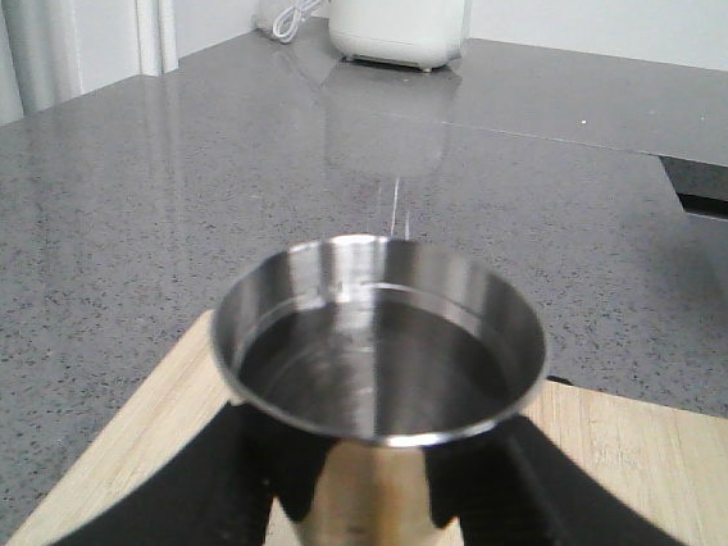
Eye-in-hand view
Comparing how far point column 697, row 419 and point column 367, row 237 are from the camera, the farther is point column 697, row 419.
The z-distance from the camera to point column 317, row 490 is 8.7 cm.
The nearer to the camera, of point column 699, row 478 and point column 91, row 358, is point column 699, row 478.
